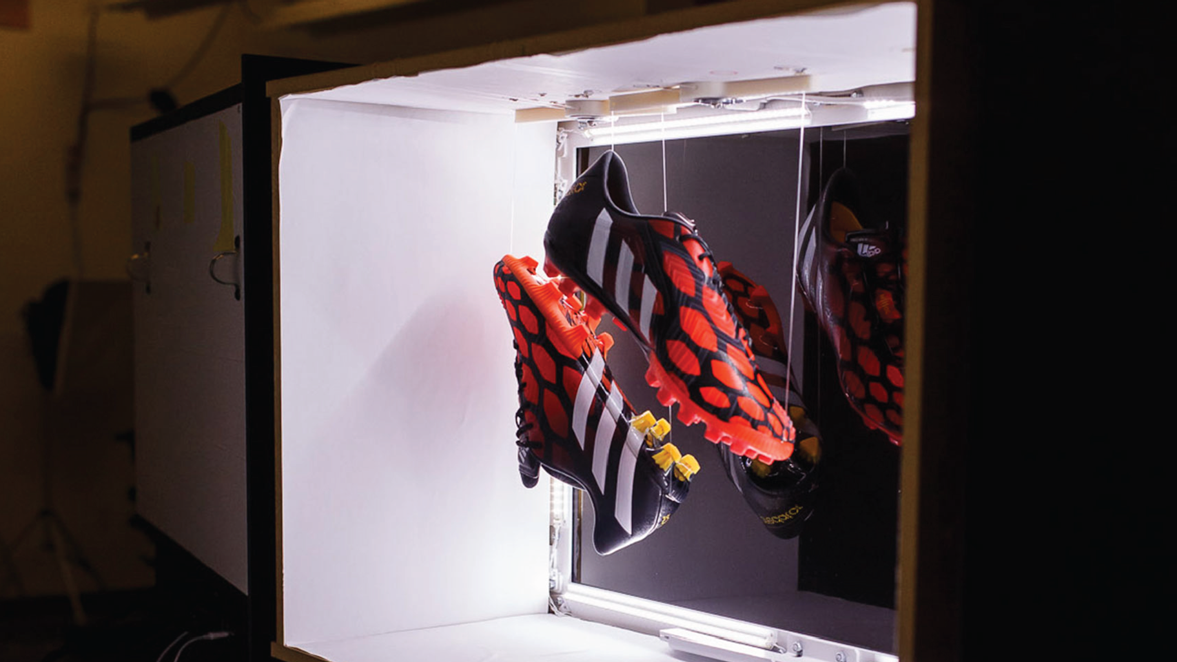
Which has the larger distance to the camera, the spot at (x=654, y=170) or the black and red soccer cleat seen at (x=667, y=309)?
The spot at (x=654, y=170) is deeper.

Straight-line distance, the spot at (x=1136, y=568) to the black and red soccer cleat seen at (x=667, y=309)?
approx 39.7 cm

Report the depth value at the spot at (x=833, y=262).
The spot at (x=833, y=262) sits about 103.2 cm away.

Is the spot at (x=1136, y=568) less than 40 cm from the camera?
No

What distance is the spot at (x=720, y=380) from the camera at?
Estimated at 99.8 cm.

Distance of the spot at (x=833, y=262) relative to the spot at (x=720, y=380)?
Estimated: 13.3 cm.

